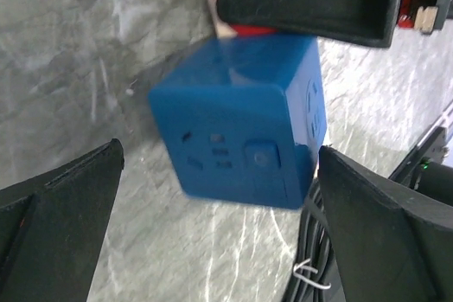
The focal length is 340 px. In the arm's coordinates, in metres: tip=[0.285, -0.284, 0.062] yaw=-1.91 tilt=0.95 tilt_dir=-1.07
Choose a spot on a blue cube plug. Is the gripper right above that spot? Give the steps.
Blue cube plug: pixel (239, 112)
Where the gripper would land: (219, 152)
Gap right in the image ≈ -0.008 m (measured in the arm's xy plane; from this camera angle, the point appears right of the landing spot)
Gap up in the image ≈ 0.024 m
Image right, in the arm's axes = (cos(yaw), sin(yaw)) = (cos(-1.91), sin(-1.91)) = (-0.333, -0.943)
Image up, in the arm's axes = (-sin(yaw), cos(yaw)) = (0.943, -0.333)
Move = gap right × image right + gap up × image up = -0.008 × (-0.333, -0.943) + 0.024 × (0.943, -0.333) = (0.025, 0.000) m
Target = tip + move = (0.285, -0.284) + (0.025, 0.000) = (0.310, -0.284) m
Length of the move = √(0.025² + 0.000²) = 0.025 m
Lined up (within 0.02 m)? 0.025 ≥ 0.02, so no
